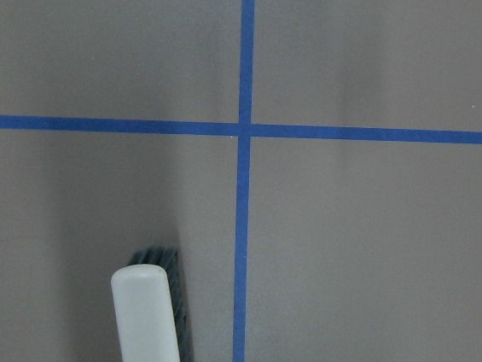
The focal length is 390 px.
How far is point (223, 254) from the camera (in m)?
0.325
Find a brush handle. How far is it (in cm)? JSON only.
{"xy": [142, 306], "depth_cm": 26.8}
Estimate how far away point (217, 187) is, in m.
0.320
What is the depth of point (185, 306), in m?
0.327
